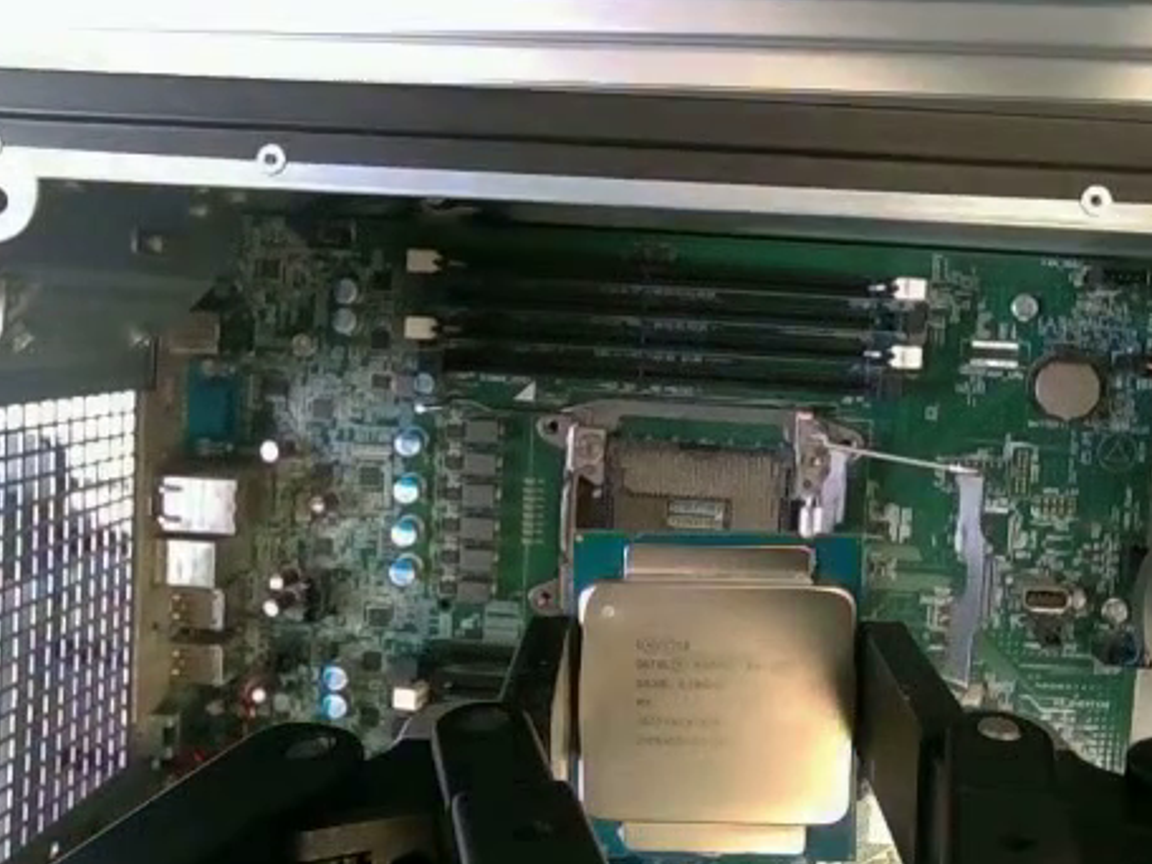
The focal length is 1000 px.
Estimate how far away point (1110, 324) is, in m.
0.31
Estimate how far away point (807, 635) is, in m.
0.14
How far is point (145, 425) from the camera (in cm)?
28.9
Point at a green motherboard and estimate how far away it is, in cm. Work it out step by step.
Location: (408, 357)
Edges: (248, 476), (1147, 496)
Apparent size = √((1147 - 248)² + (496 - 476)²) = 899 px
Real size ≈ 28.3 cm
Depth = focal length · real size / apparent size = 1000 · 28.3 / 899 = 31.5 cm
